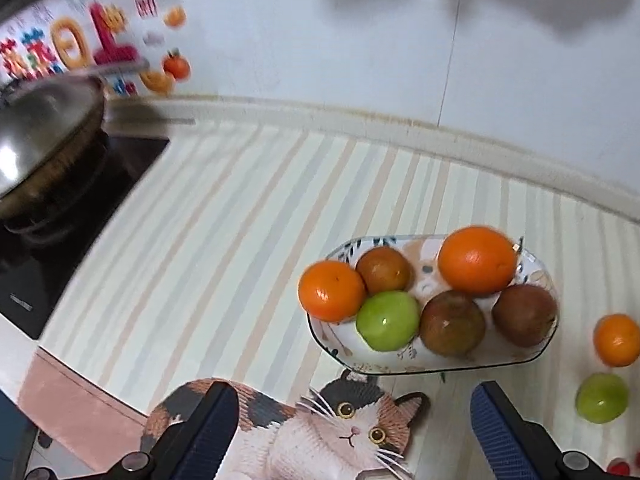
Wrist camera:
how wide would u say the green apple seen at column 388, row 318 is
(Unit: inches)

I'd say 2.3 in.

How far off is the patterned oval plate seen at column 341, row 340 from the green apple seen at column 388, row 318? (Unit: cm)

Approximately 6.2 cm.

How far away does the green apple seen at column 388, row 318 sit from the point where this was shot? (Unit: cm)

Estimated at 33.8 cm.

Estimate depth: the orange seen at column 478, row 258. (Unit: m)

Estimated at 0.350 m.

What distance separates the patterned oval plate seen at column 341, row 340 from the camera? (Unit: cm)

37.3 cm or so.

